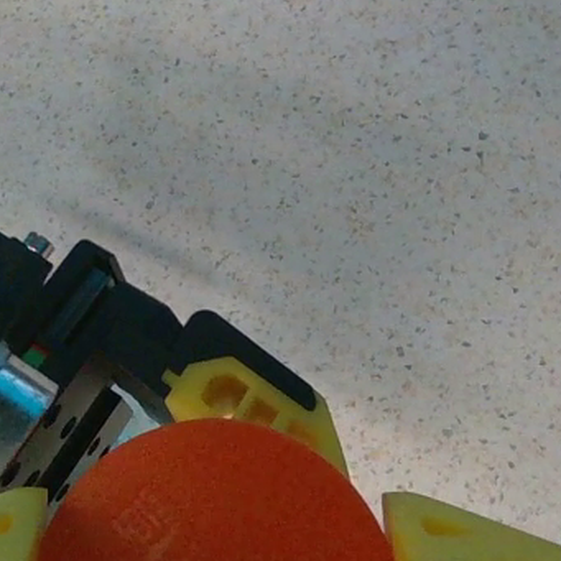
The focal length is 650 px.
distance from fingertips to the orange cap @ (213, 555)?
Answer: That's about 1.7 centimetres.
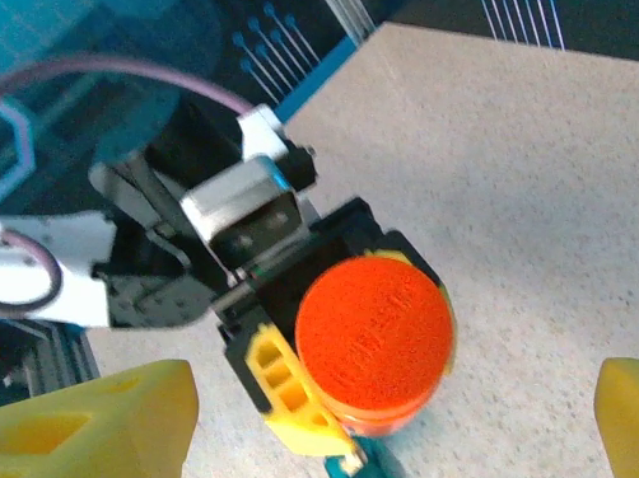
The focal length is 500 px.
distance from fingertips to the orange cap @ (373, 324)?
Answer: That's about 6.6 centimetres.
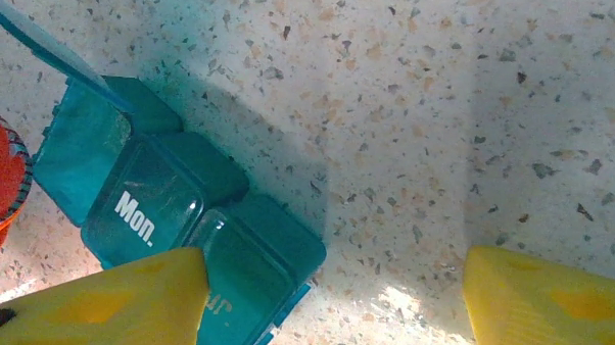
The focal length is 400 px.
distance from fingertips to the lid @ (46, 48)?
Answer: That's about 8.3 centimetres.
